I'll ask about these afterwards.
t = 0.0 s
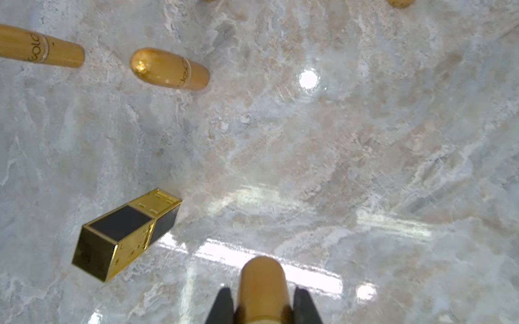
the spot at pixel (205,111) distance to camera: 22 centimetres
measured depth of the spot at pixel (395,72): 19 centimetres
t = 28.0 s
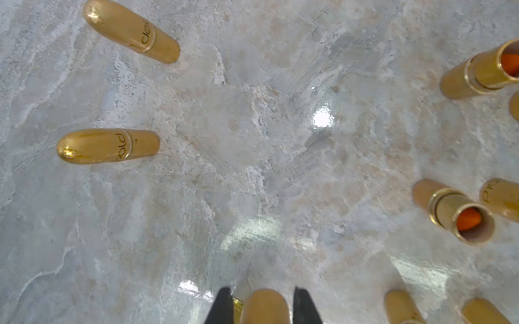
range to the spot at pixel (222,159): 21 centimetres
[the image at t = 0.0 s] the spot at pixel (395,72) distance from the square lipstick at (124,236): 19 centimetres
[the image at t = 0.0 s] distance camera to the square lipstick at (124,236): 17 centimetres
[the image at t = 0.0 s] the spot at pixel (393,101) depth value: 19 centimetres
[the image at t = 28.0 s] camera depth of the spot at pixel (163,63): 21 centimetres
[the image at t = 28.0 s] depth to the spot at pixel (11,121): 25 centimetres
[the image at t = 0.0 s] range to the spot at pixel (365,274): 21 centimetres
